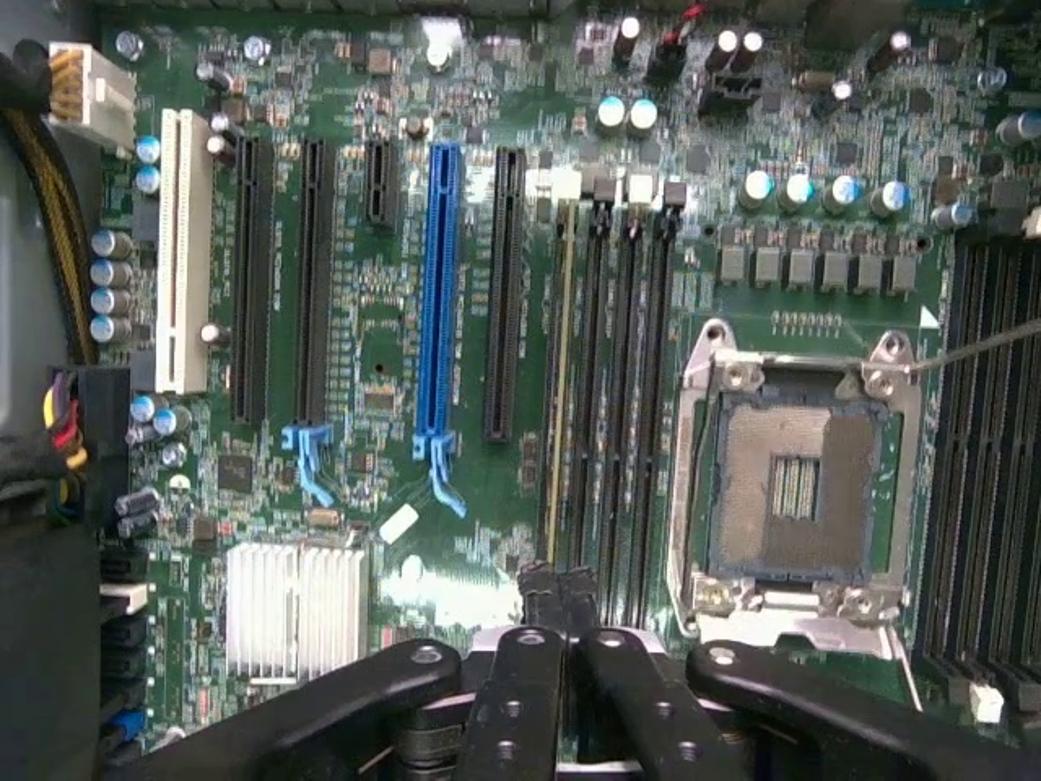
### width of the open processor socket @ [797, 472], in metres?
approx. 0.078 m

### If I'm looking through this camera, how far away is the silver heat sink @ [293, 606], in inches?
approx. 8.1 in

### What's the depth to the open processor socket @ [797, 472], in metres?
approx. 0.204 m

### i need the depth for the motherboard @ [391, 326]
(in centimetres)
approx. 20.9 cm

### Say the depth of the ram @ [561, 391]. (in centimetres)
approx. 20.5 cm

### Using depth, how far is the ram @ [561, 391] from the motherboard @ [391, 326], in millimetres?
approx. 59 mm

